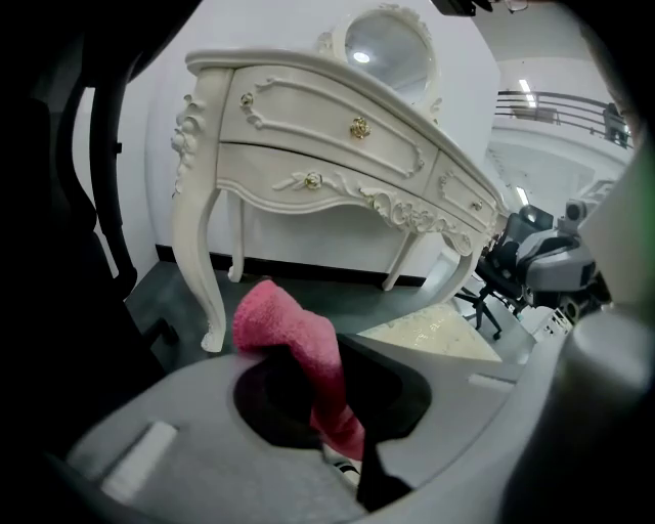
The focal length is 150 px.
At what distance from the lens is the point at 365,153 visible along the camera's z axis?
21.3 cm

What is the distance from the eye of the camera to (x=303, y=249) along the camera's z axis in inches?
31.58

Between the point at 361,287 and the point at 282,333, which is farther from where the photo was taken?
the point at 361,287

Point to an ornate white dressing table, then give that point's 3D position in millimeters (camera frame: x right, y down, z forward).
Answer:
(328, 142), at (2, -163, 186)

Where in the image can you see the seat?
[436, 334]

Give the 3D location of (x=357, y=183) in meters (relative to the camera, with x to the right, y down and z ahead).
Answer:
(0.053, -0.128, 0.242)

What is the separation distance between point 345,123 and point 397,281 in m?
1.117

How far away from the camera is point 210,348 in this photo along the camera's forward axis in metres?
0.402

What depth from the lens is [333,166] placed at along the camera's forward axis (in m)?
0.212

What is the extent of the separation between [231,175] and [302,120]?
120mm

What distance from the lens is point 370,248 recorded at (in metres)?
0.889

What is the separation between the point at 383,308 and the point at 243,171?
3.146ft

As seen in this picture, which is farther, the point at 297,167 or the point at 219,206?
the point at 219,206

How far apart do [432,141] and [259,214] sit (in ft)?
2.196

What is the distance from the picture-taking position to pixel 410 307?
96.6 cm

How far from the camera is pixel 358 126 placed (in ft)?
0.603

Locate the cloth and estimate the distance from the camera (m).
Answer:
[292, 334], 0.069 m

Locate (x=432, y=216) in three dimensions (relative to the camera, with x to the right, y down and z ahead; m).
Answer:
(0.253, -0.102, 0.319)

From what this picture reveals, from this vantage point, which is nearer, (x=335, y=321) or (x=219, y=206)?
(x=219, y=206)

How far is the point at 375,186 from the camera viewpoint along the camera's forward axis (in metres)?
0.254
